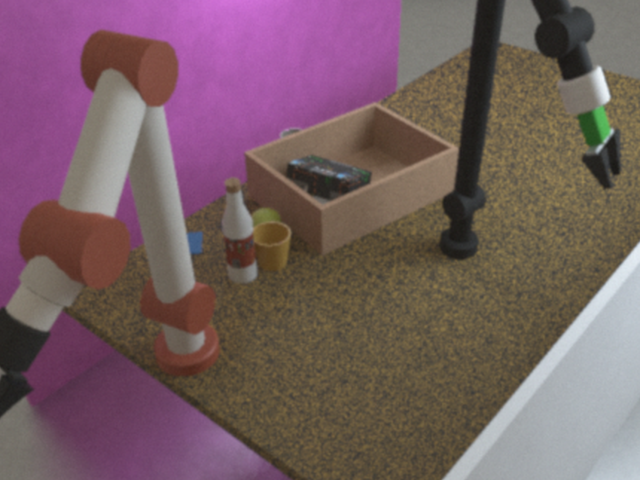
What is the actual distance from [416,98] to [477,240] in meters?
0.739

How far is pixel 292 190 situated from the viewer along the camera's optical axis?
159.0 cm

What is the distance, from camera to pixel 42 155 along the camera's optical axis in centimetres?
176.8

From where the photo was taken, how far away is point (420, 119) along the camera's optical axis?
2.071 m

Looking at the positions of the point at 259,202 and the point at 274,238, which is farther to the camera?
the point at 259,202

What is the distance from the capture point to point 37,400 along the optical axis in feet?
6.745

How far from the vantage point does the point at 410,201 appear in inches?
66.47

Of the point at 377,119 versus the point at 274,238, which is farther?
the point at 377,119

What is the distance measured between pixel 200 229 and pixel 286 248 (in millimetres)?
256

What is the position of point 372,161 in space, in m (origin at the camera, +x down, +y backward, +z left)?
(-0.203, -1.892, -0.137)

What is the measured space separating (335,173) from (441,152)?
0.854 ft

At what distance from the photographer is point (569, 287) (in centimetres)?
149.0

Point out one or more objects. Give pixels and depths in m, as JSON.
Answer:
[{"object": "box", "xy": [326, 177], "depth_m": 1.682}, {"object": "cup", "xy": [276, 253], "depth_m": 1.512}, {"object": "bottle", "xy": [238, 235], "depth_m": 1.446}]

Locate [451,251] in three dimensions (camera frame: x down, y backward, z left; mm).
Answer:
(25, -1557, -281)

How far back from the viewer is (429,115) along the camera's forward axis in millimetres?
2091

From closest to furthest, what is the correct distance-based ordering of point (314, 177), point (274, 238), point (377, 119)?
1. point (274, 238)
2. point (314, 177)
3. point (377, 119)

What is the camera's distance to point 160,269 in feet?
3.914

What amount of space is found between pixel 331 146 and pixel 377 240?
0.343 metres
